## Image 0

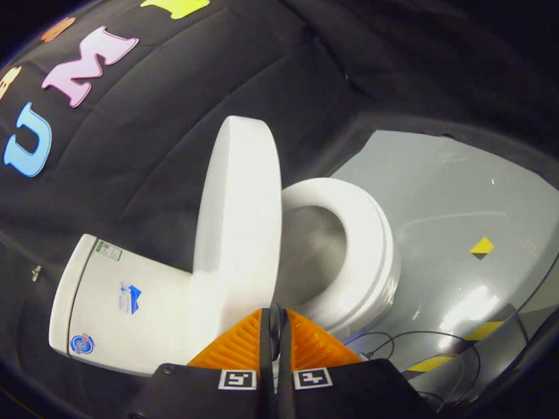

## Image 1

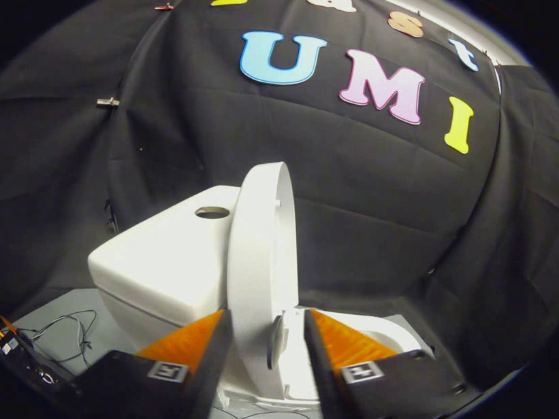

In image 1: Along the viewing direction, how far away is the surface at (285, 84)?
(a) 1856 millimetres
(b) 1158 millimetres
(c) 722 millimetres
(c)

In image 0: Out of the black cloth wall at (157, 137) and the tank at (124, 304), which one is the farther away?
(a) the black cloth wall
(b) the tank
(a)

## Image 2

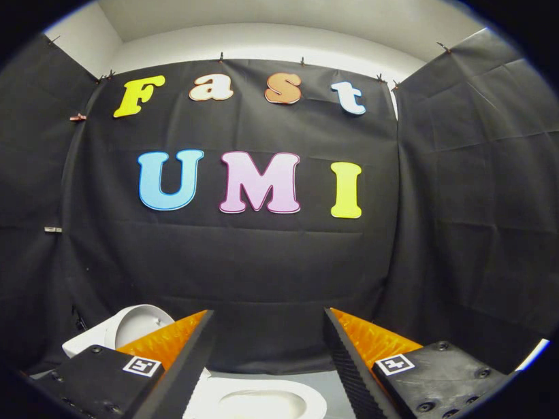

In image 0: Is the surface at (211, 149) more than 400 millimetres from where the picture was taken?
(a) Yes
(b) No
(a)

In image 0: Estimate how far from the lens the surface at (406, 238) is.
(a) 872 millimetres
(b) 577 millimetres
(b)

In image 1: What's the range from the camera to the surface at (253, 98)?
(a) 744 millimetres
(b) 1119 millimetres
(a)

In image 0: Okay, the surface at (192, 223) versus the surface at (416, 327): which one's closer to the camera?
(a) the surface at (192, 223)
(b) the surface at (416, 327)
(b)

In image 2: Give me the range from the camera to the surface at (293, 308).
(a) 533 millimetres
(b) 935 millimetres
(b)

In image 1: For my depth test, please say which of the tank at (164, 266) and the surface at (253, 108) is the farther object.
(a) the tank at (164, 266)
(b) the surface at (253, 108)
(b)

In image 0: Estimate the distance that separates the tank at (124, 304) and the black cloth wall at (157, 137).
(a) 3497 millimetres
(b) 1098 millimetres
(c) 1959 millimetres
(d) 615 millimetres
(d)

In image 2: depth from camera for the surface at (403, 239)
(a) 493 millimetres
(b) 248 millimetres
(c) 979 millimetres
(c)

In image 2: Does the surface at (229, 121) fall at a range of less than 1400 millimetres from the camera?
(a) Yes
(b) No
(a)

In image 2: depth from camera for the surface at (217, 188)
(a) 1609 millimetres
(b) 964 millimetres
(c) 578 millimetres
(b)

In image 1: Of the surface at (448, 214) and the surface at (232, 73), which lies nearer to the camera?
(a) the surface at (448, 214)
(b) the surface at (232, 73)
(b)

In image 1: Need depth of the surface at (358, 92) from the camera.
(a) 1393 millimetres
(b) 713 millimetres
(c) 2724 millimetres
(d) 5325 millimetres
(b)

